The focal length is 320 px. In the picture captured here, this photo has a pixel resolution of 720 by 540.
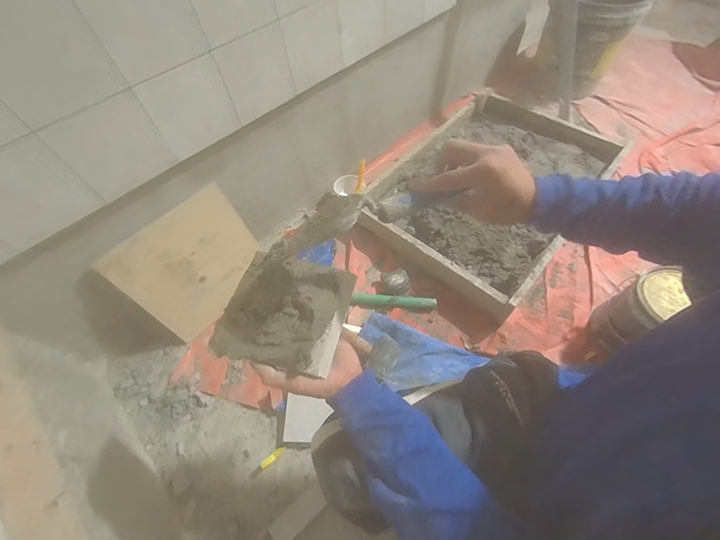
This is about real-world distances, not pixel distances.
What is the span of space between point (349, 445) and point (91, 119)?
626mm

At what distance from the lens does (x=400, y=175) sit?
1.034 meters

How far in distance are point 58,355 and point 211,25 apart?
73.9 cm

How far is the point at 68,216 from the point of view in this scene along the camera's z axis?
561mm

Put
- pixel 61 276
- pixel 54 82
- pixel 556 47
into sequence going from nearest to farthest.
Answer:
pixel 54 82 < pixel 61 276 < pixel 556 47

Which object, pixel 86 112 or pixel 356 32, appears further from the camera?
pixel 356 32

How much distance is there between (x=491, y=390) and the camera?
468mm

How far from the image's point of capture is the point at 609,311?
708 millimetres

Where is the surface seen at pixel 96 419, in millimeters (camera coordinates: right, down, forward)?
(-542, 309, 666)

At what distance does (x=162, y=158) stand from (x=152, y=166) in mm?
23

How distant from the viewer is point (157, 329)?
786mm

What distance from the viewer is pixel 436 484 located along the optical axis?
32.5cm

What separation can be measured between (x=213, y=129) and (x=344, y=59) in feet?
1.204

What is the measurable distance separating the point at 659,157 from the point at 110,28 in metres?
1.502

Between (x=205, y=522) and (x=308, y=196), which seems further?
(x=308, y=196)

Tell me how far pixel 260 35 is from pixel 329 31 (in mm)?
178

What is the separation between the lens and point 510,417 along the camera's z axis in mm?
440

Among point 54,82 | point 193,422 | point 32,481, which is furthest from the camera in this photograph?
point 193,422

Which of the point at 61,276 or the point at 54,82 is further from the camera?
the point at 61,276

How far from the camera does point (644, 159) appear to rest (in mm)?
1094

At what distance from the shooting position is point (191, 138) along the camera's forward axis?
0.633 metres

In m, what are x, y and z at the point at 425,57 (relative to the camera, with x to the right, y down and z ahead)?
(0.212, -0.692, 1.053)

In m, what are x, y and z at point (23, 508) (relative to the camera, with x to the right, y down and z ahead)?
(-0.388, 0.275, 0.373)
